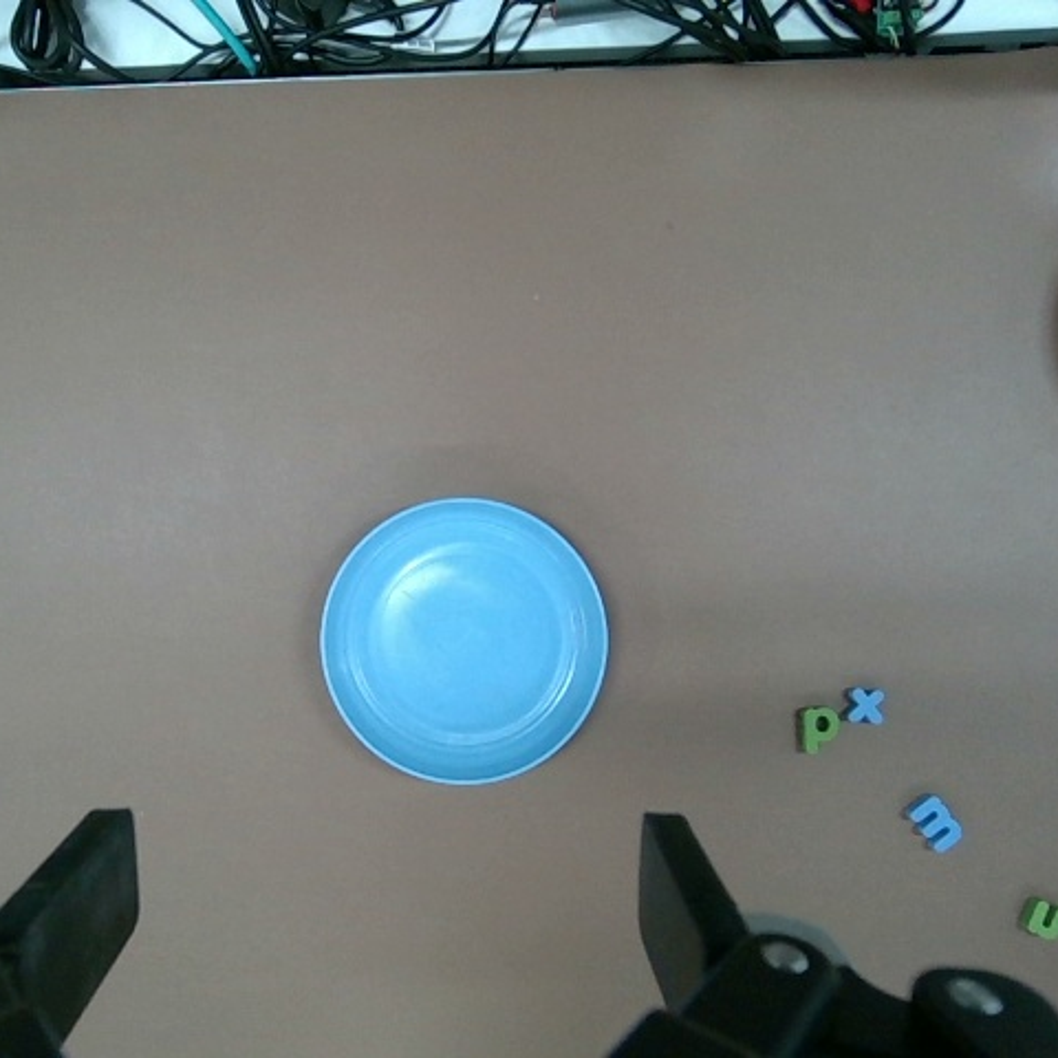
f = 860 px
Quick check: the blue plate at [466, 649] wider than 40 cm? no
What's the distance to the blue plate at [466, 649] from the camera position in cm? 61.4 cm or so.
